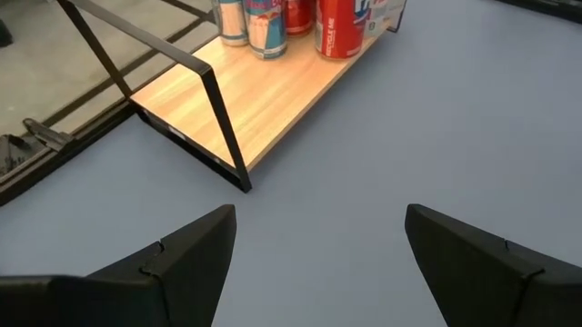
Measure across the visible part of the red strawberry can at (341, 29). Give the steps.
True size ≈ 6.2 cm
Edges: (316, 29), (364, 29)
Size in the image = 364 − 316 = 48 px
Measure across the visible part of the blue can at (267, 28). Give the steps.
True size ≈ 4.8 cm
Edges: (247, 30), (284, 27)
Size in the image = √((284 − 247)² + (30 − 27)²) = 37 px
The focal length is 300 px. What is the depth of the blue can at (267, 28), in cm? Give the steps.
Distance = focal length × true size ÷ size in the image = 300 × 4.8 ÷ 37 = 38.9 cm
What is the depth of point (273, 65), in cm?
39.3
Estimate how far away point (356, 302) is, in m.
0.276
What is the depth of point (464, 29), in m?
0.513
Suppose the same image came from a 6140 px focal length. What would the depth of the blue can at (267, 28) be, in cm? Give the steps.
Distance = focal length × true size ÷ size in the image = 6140 × 4.8 ÷ 37 = 796.5 cm
